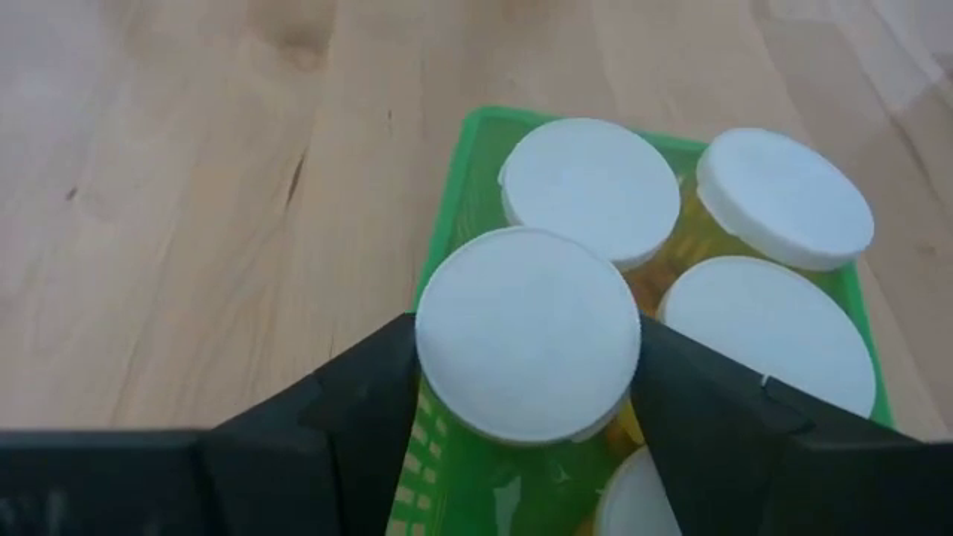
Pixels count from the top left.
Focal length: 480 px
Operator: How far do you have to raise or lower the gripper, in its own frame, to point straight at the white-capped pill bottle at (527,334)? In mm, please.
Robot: Relative to where the jaws point in the wrist view, the white-capped pill bottle at (527,334) is 11 millimetres up.
